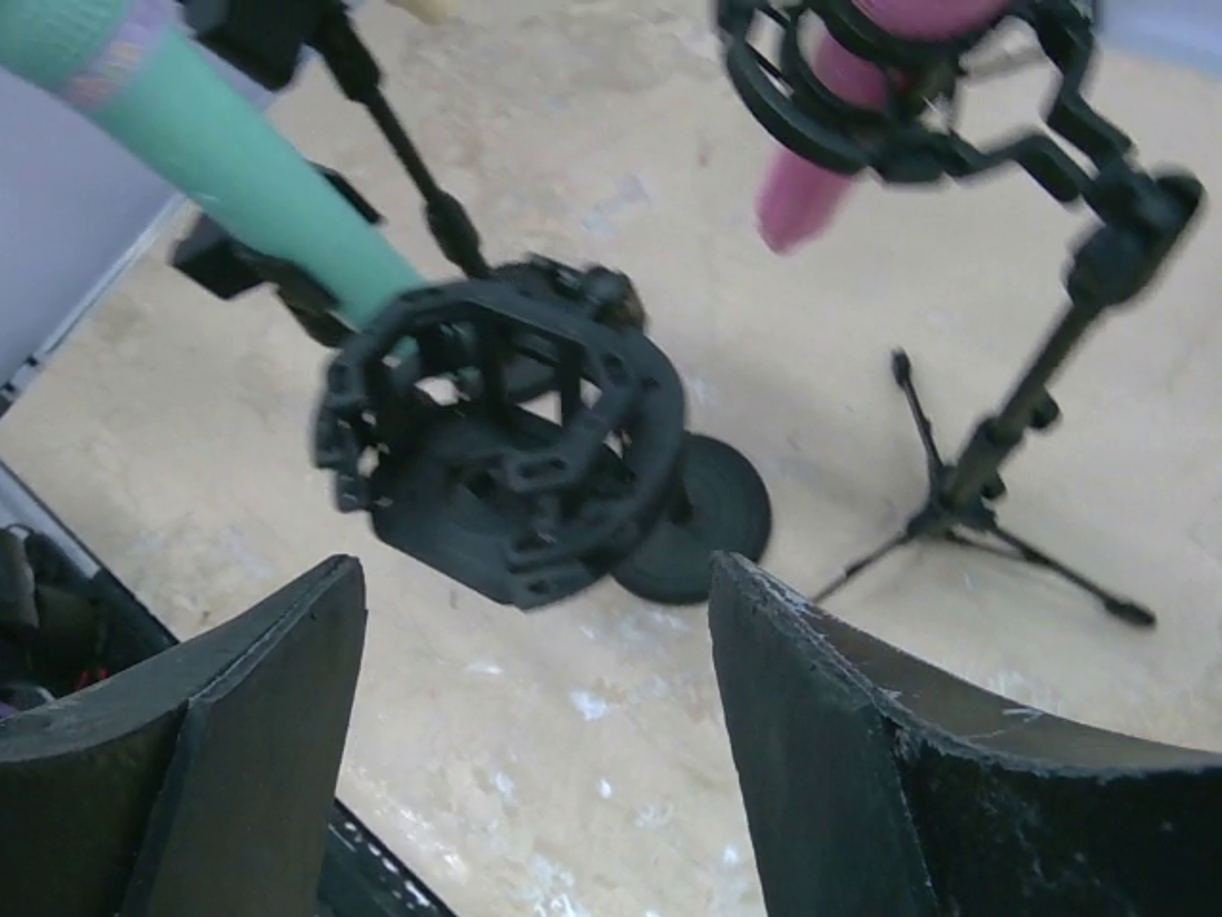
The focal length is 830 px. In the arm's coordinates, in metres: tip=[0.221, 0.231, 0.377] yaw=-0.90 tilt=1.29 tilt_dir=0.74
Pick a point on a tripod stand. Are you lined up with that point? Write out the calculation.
Tripod stand: at (1150, 205)
Going straight down, the gripper lands at: (696, 800)
Offset right in the image ~ 0.143 m
Offset up in the image ~ 0.100 m
Image right, in the arm's axes = (cos(yaw), sin(yaw)) = (cos(-0.90), sin(-0.90)) = (0.622, -0.783)
Image up, in the arm's axes = (-sin(yaw), cos(yaw)) = (0.783, 0.622)
Move = offset right * image right + offset up * image up = 0.143 * (0.622, -0.783) + 0.100 * (0.783, 0.622) = (0.167, -0.050) m
Goal = tip + move = (0.221, 0.231) + (0.167, -0.050) = (0.388, 0.181) m
Length of the move = sqrt(0.167**2 + (-0.050)**2) = 0.174 m
Lined up (within 0.02 m)? 0.174 >= 0.02, so no
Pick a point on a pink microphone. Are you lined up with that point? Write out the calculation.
Pink microphone: at (800, 195)
Going straight down, the gripper lands at: (696, 800)
Offset right in the image ~ 0.075 m
Offset up in the image ~ 0.178 m
Image right, in the arm's axes = (cos(yaw), sin(yaw)) = (cos(-0.90), sin(-0.90)) = (0.622, -0.783)
Image up, in the arm's axes = (-sin(yaw), cos(yaw)) = (0.783, 0.622)
Move = offset right * image right + offset up * image up = 0.075 * (0.622, -0.783) + 0.178 * (0.783, 0.622) = (0.186, 0.052) m
Goal = tip + move = (0.221, 0.231) + (0.186, 0.052) = (0.407, 0.283) m
Length of the move = sqrt(0.186**2 + 0.052**2) = 0.193 m
Lined up (within 0.02 m)? 0.193 >= 0.02, so no
